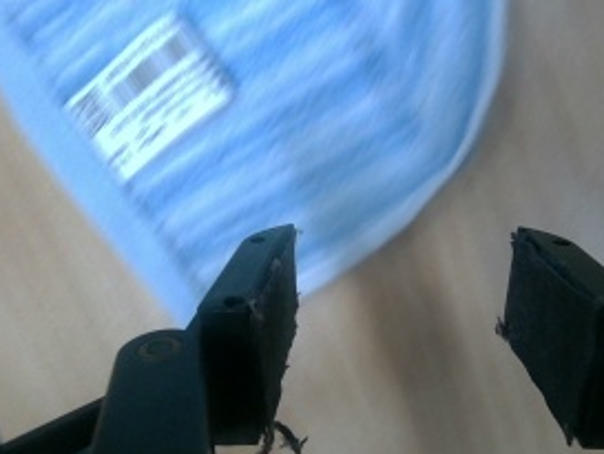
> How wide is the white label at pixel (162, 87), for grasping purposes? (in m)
Roughly 0.027 m.
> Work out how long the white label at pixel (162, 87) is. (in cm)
4.2 cm end to end.
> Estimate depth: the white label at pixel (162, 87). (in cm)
I'd estimate 13.6 cm.
